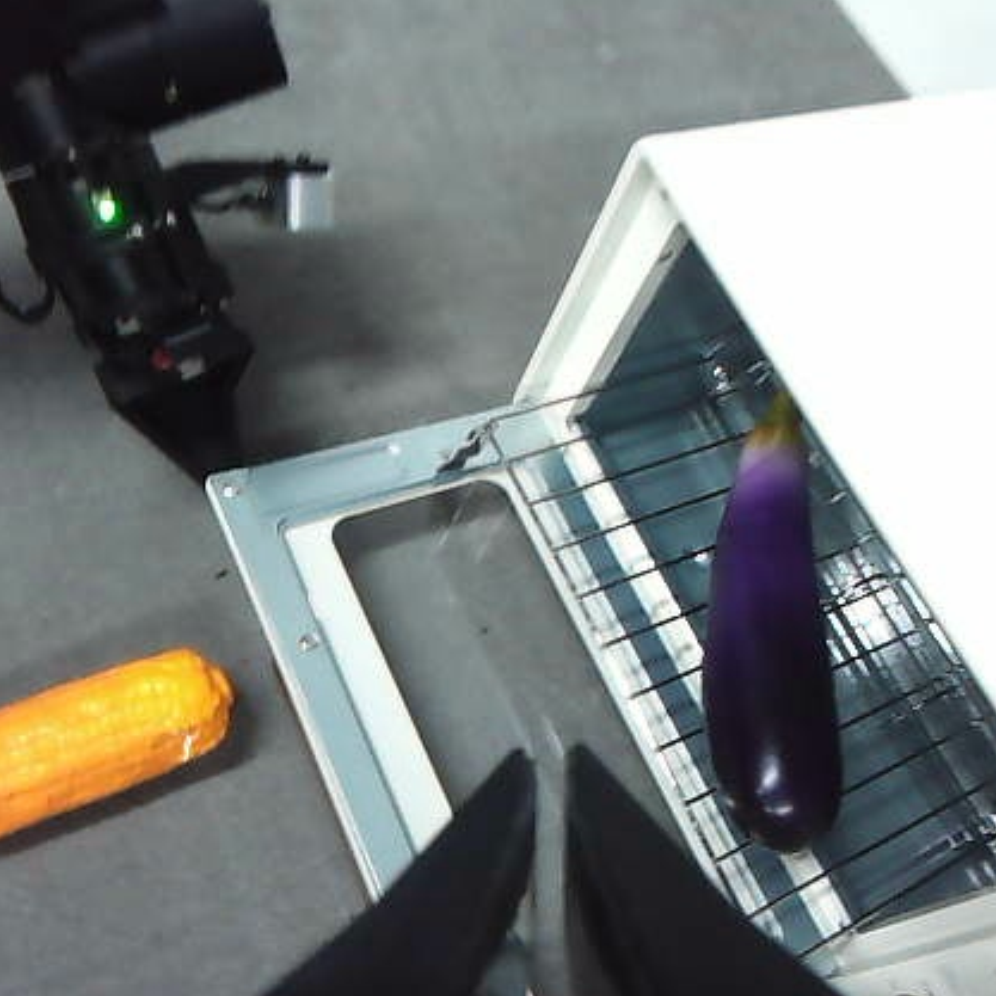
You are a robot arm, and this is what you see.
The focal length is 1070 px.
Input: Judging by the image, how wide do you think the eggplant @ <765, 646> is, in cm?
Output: Roughly 4.7 centimetres.
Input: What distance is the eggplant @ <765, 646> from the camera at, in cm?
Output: It's roughly 41.8 centimetres from the lens.
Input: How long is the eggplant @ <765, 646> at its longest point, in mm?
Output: 175 millimetres.
